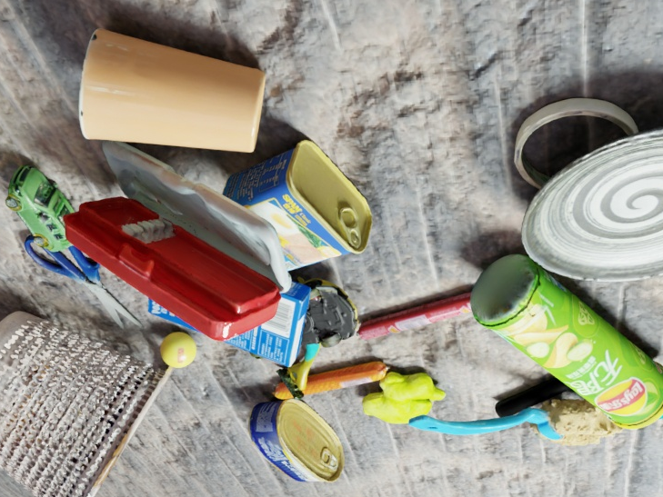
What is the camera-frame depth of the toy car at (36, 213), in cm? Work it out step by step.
Edges: (14, 173), (71, 246)
Physical span across the view ≈ 8.5 cm
Apparent span = √((71 - 14)² + (246 - 173)²) = 93 px
Focal length ≈ 830 px
Distance from the camera = focal length × physical span / apparent span = 830 × 8.5 / 93 = 75.9 cm
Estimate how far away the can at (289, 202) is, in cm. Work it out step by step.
Edges: (271, 157), (357, 253)
Physical span across the view ≈ 10.7 cm
Apparent span = √((357 - 271)² + (253 - 157)²) = 129 px
Distance from the camera = focal length × physical span / apparent span = 830 × 10.7 / 129 = 68.8 cm
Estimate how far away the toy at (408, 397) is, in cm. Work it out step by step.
Edges: (363, 397), (444, 397)
Physical span across the view ≈ 9.1 cm
Apparent span = 444 - 363 = 81 px
Distance from the camera = focal length × physical span / apparent span = 830 × 9.1 / 81 = 93.2 cm
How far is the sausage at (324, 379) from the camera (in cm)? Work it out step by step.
Edges: (273, 392), (389, 368)
Physical span across the view ≈ 13.4 cm
Apparent span = √((389 - 273)² + (392 - 368)²) = 118 px
Distance from the camera = focal length × physical span / apparent span = 830 × 13.4 / 118 = 94.3 cm
